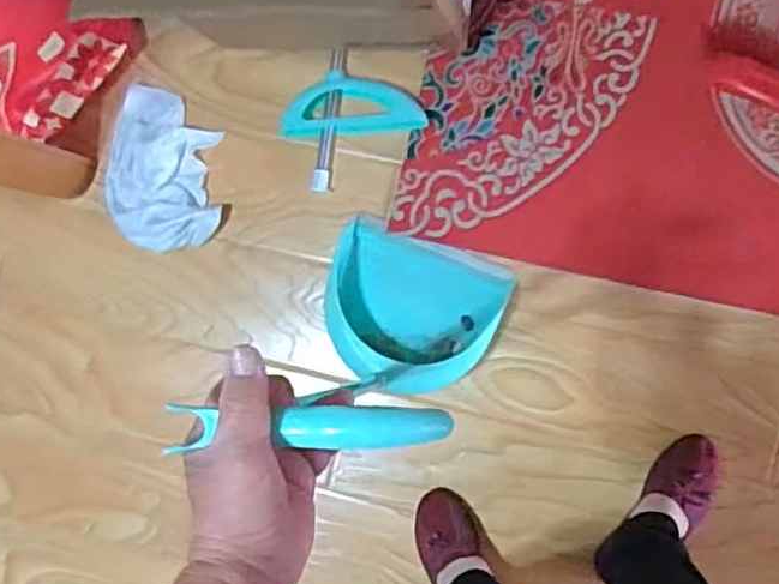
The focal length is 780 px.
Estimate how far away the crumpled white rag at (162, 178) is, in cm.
116.4
